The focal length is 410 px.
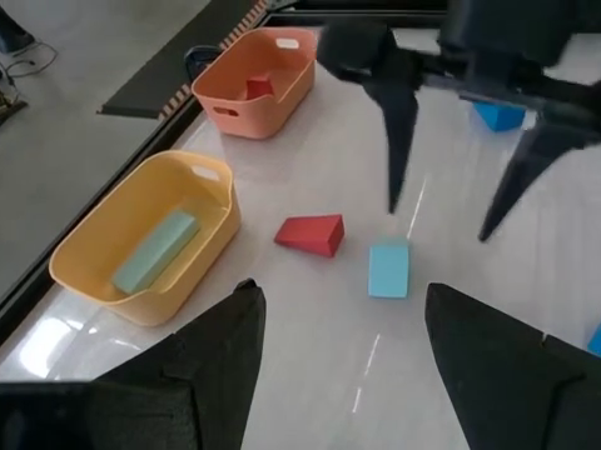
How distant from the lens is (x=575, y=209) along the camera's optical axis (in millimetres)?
332

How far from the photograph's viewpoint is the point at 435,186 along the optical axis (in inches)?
14.84

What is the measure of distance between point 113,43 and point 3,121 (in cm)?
87.7

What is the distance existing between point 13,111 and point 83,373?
9.074ft

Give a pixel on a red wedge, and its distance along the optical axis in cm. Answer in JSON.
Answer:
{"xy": [312, 234], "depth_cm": 34.5}

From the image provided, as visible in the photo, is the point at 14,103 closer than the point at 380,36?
No

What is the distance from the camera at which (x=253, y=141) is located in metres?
0.473

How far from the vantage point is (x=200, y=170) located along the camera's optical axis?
0.383 m

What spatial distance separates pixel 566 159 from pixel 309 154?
9.76 inches

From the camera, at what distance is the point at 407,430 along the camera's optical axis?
0.252 metres

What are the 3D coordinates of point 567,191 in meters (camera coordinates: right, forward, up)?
(0.233, 0.345, 0.029)

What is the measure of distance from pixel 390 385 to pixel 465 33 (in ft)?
0.712

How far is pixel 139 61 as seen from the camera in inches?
100.54

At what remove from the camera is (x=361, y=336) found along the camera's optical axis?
0.298m

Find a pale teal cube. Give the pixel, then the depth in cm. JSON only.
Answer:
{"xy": [388, 270], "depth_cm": 31.0}

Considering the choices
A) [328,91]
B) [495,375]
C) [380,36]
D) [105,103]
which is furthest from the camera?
[105,103]

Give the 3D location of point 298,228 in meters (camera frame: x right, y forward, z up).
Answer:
(-0.001, 0.360, -0.003)

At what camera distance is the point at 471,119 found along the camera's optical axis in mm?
426

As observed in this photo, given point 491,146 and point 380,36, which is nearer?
point 380,36
